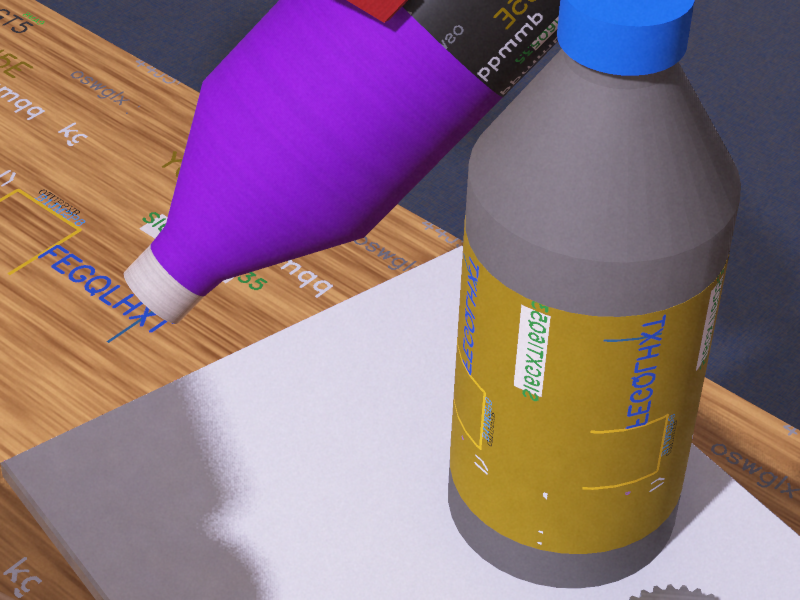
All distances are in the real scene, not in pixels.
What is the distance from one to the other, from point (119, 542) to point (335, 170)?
7.80 inches

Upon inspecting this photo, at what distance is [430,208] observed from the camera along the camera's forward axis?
84.65 inches

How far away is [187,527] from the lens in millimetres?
490

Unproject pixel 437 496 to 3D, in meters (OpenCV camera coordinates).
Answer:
(0.011, 0.057, 0.501)

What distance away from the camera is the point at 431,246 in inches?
39.98

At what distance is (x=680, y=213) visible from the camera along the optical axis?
399mm

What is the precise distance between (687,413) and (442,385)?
106 mm

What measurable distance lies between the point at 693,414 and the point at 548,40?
22.9 centimetres

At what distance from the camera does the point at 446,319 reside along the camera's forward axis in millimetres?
558

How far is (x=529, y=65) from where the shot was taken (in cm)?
65.1

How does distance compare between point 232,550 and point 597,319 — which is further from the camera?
point 232,550

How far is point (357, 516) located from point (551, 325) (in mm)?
110

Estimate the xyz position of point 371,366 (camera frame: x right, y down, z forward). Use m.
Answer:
(-0.009, 0.021, 0.541)

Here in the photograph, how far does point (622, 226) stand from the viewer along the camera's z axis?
0.395 meters

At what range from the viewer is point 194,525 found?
1.611 ft

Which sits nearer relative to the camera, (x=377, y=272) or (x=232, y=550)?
(x=232, y=550)

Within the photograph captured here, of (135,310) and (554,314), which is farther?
(135,310)
